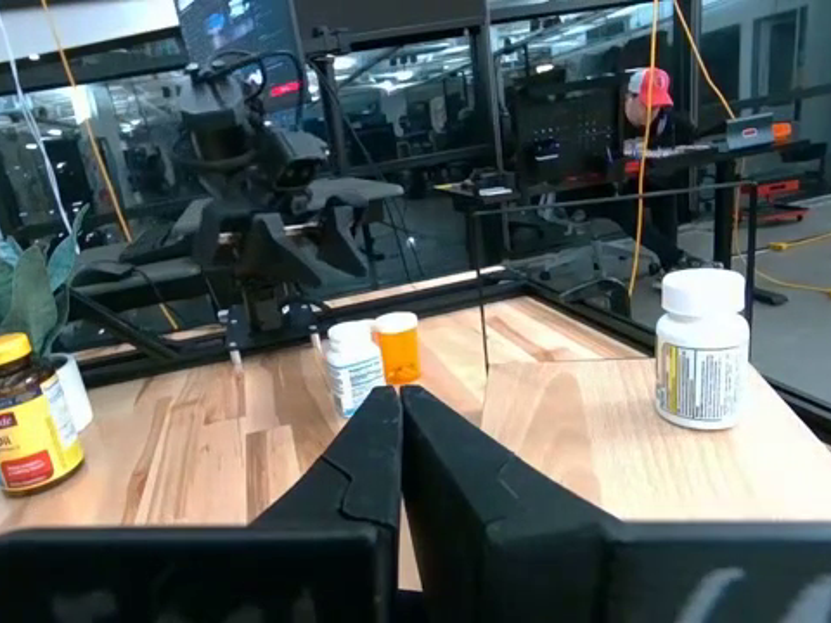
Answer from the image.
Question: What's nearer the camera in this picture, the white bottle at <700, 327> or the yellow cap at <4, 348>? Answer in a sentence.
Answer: In the comparison between the white bottle at <700, 327> and the yellow cap at <4, 348>, the closer to the camera is the white bottle.

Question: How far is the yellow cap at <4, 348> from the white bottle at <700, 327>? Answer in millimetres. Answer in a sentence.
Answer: The Euclidean distance from the yellow cap at <4, 348> to the white bottle at <700, 327> measures 517 millimetres.

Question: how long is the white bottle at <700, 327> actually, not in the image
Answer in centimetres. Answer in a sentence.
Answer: At full length, the white bottle at <700, 327> measures close to 9.9 centimetres.

